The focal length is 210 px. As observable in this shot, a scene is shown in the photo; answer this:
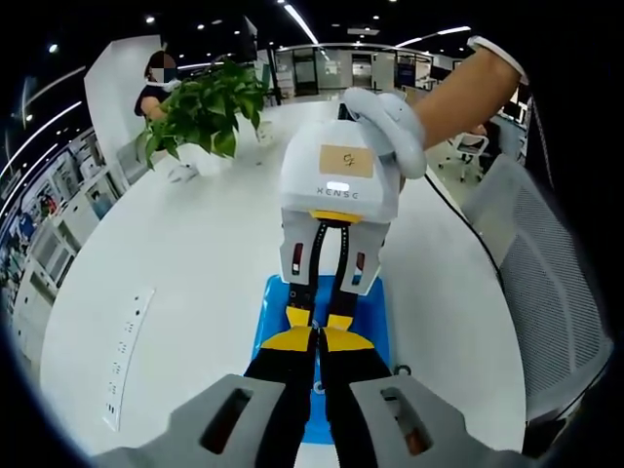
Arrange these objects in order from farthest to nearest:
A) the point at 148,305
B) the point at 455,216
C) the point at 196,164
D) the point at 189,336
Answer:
the point at 196,164
the point at 455,216
the point at 148,305
the point at 189,336

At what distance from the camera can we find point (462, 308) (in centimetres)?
21.1

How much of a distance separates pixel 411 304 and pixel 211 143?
518mm

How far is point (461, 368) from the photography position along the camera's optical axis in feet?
0.514

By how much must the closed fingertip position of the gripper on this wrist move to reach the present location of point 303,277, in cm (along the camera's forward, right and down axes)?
(5.1, -1.4, -2.3)

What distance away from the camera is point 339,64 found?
161.81 inches

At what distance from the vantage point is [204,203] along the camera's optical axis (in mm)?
440

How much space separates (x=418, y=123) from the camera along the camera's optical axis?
9.0 cm

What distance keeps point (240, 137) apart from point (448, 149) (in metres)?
2.819

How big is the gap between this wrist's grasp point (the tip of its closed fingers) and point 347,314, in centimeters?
5.3

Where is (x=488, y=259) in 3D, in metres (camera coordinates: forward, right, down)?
(0.256, 0.294, 0.043)

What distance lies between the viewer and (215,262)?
30.6cm

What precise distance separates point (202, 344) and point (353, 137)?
27.5 cm

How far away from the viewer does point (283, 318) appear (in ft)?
0.723

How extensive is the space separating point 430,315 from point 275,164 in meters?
0.510

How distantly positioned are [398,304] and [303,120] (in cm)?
95.3

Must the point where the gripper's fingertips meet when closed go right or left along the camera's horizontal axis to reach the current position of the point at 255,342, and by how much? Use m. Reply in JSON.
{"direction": "left", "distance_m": 0.059}

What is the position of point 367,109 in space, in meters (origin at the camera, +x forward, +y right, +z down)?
(0.092, 0.027, -0.066)

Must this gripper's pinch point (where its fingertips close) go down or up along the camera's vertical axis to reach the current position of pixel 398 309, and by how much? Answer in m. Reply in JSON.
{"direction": "down", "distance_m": 0.034}

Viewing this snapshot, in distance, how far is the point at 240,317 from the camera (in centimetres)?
23.7

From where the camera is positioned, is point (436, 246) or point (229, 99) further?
point (229, 99)

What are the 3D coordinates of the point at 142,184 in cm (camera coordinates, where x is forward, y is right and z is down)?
(62.7, -73.8, -21.2)

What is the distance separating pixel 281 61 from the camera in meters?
4.078

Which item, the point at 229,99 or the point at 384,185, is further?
the point at 229,99

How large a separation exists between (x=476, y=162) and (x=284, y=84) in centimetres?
508.3

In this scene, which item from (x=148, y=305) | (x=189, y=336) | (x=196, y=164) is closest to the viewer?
(x=189, y=336)

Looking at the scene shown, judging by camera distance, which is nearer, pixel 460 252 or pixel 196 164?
pixel 460 252
